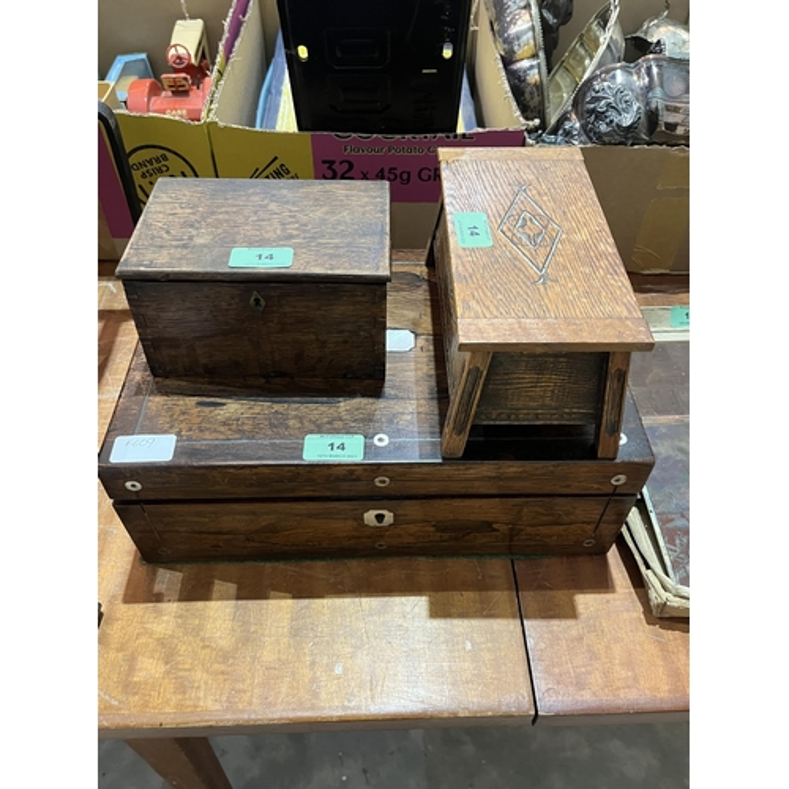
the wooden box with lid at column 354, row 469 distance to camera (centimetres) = 70.6
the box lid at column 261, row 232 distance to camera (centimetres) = 70.8
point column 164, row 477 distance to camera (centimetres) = 70.4
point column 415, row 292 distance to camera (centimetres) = 82.0
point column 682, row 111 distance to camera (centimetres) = 91.8
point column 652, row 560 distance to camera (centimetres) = 76.9
